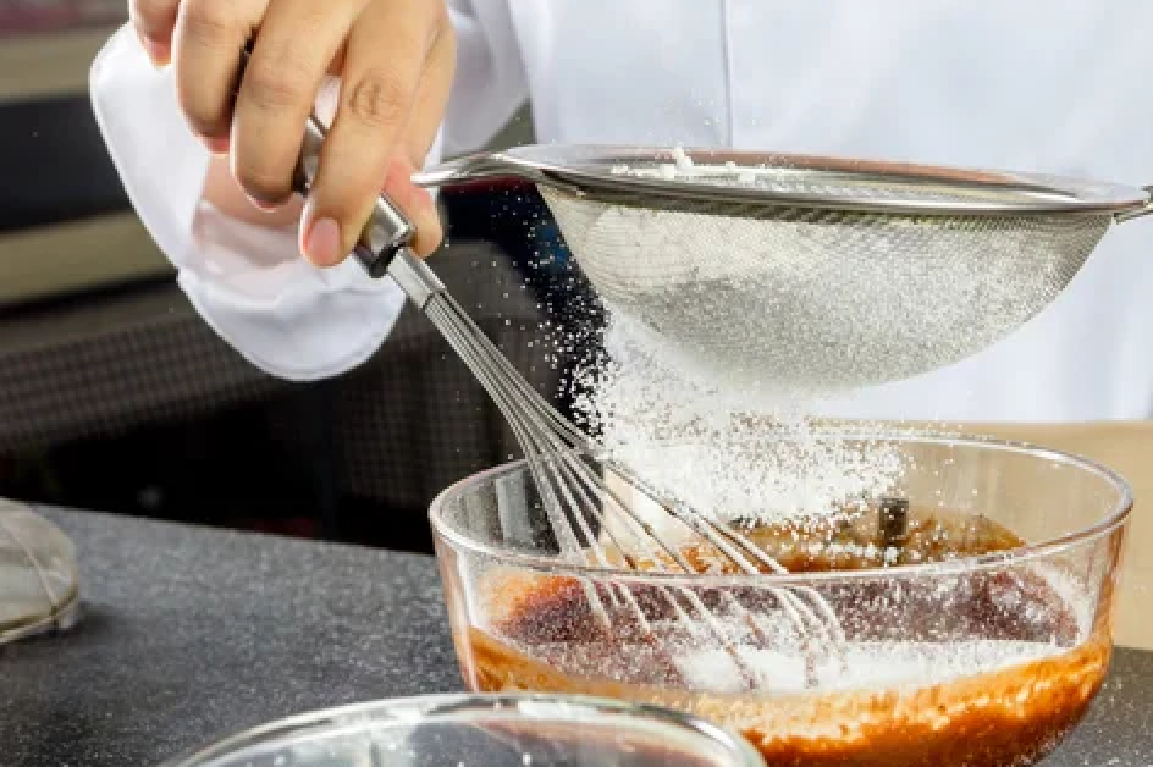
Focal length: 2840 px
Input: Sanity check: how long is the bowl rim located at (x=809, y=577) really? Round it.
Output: It comes to about 19 cm.
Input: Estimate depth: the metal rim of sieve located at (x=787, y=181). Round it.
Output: It's about 90 cm away.
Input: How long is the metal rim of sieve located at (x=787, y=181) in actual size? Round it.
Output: I make the metal rim of sieve located at (x=787, y=181) about 22 cm.
